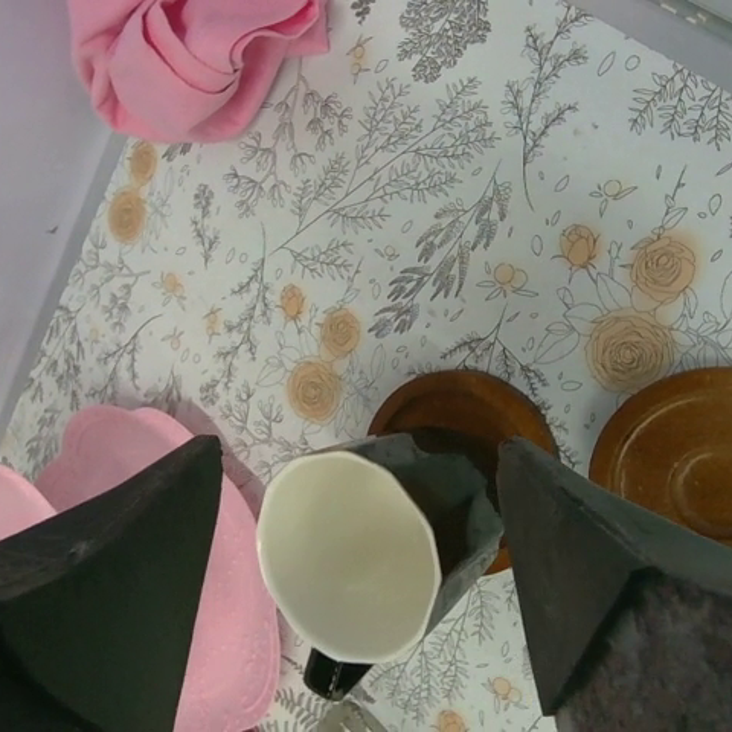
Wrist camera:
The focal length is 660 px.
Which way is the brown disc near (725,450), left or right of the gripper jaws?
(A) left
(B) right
B
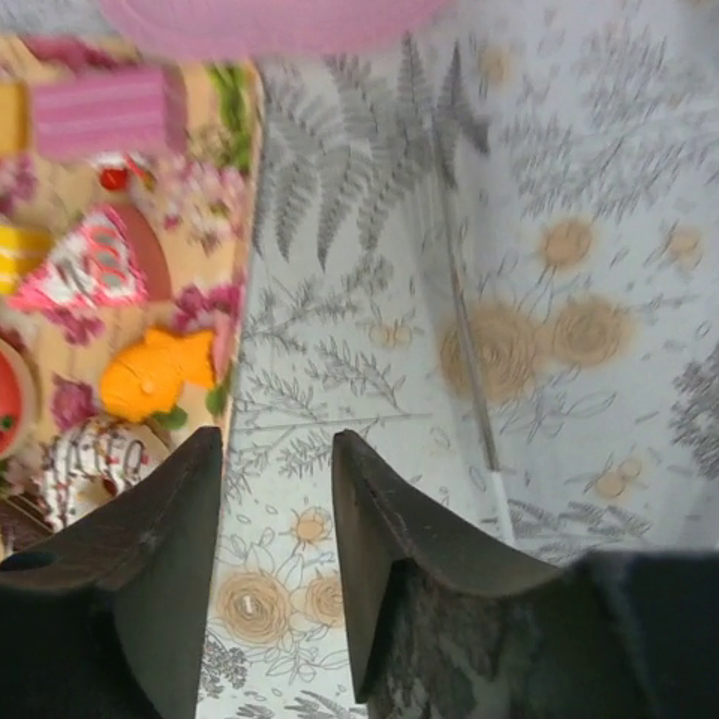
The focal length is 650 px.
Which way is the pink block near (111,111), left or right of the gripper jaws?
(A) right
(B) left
B
